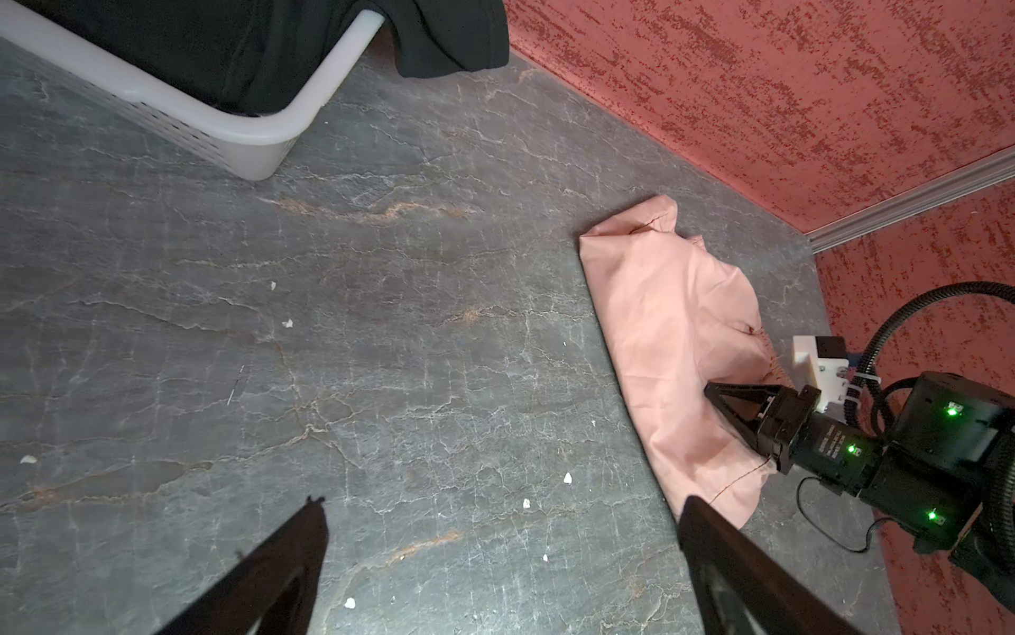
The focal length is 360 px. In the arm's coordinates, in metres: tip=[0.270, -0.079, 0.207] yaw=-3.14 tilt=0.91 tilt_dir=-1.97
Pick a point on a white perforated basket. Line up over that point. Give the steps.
White perforated basket: pixel (206, 128)
Where the gripper would land: (374, 480)
Error right in the picture: about -0.115 m
Error up in the picture: about 0.156 m
Picture right, in the arm's axes = (cos(yaw), sin(yaw)) = (cos(-3.14), sin(-3.14)) = (-1.000, -0.002)
Picture up, in the arm's axes = (-sin(yaw), cos(yaw)) = (0.002, -1.000)
Move = error right * picture right + error up * picture up = -0.115 * (-1.000, -0.002) + 0.156 * (0.002, -1.000) = (0.115, -0.156) m
Target = tip + move = (0.270, -0.079) + (0.115, -0.156) = (0.385, -0.235) m
Length of the move = sqrt(0.115^2 + (-0.156)^2) = 0.194 m
Lined up to begin with (within 0.02 m)? 0.194 >= 0.02, so no
